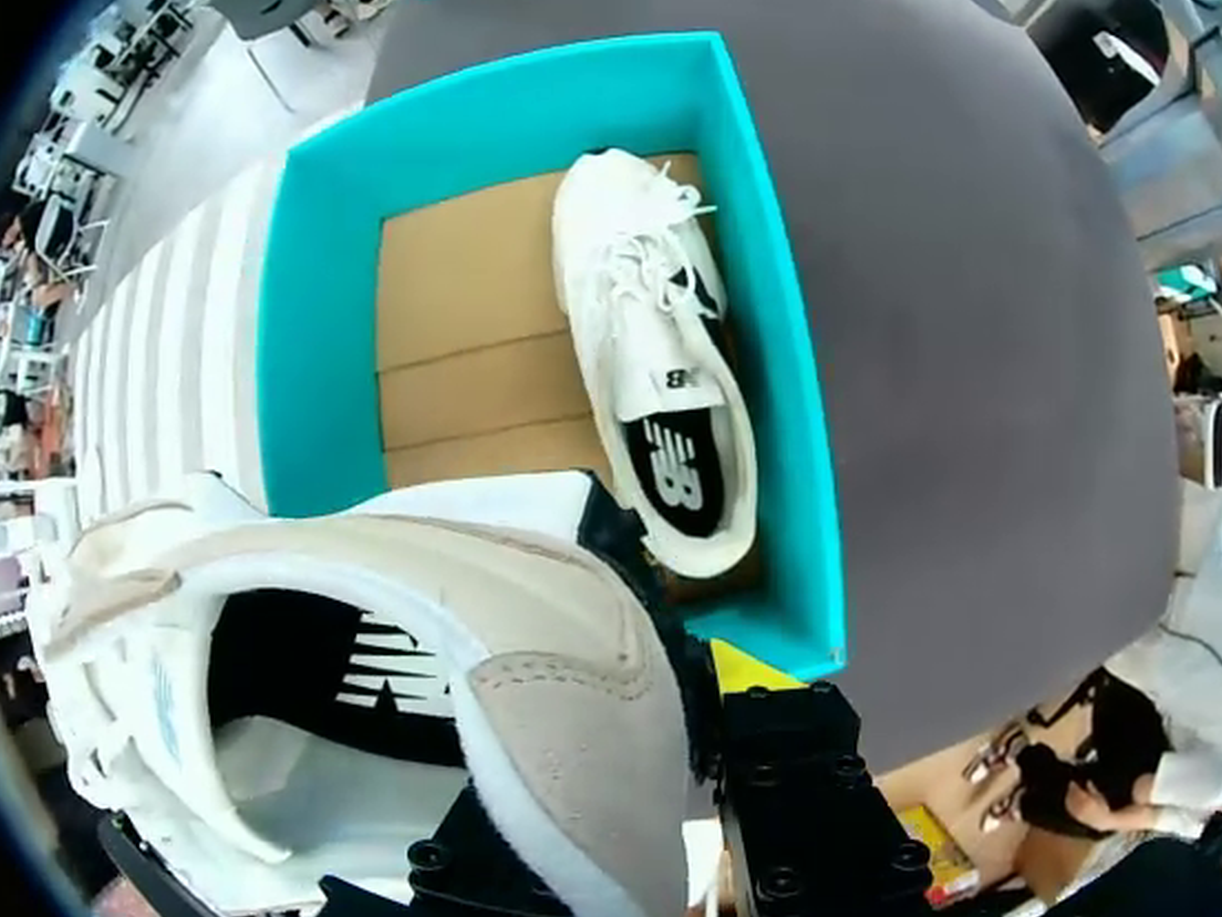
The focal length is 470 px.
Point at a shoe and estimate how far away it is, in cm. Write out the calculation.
Position in the image: (638, 275)
Edges: (584, 377), (721, 352)
Apparent size = sqrt((721 - 584)^2 + (377 - 352)^2) = 139 px
Physical size ≈ 7.3 cm
Depth = focal length * physical size / apparent size = 470 * 7.3 / 139 = 24.7 cm
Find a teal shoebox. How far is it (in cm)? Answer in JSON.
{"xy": [514, 118], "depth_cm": 24.6}
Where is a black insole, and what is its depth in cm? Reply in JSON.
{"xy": [671, 446], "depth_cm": 28.9}
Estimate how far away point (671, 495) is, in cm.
28.6
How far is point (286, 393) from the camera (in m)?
0.210
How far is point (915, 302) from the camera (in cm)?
34.2
